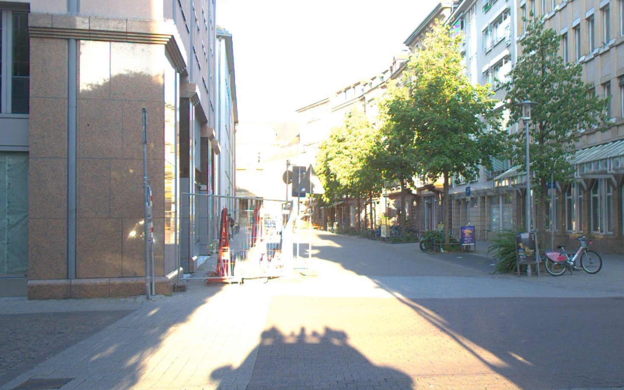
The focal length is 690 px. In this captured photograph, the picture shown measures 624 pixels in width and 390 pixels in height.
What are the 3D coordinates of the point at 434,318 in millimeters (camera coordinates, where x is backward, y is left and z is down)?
(-11056, -1974, 1895)

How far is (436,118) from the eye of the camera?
34.0 m

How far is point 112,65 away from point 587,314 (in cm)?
1020

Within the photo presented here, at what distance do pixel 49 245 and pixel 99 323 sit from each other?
357 cm

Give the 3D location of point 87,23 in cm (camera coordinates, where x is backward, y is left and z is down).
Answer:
(-1417, 453, -329)

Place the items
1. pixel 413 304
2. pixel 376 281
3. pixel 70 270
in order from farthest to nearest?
pixel 376 281
pixel 70 270
pixel 413 304

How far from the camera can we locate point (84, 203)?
14199 millimetres

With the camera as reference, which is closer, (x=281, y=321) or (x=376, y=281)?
(x=281, y=321)

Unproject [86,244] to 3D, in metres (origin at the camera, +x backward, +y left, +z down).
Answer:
(-14.20, 4.55, 0.95)

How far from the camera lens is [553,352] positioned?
8.05 metres

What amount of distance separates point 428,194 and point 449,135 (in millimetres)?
27740

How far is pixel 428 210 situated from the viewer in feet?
205

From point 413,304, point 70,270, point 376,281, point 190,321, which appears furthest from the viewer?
point 376,281

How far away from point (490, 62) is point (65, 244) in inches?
1433

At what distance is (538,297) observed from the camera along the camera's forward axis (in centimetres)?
1404

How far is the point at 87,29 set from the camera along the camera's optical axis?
1415 cm

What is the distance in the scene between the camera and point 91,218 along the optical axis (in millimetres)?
14261

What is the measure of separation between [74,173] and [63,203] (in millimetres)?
620

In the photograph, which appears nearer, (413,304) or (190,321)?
(190,321)

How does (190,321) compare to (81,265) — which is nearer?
(190,321)

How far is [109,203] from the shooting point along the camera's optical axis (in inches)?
563

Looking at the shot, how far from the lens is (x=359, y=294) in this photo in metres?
14.6

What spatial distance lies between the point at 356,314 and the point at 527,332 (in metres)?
3.13
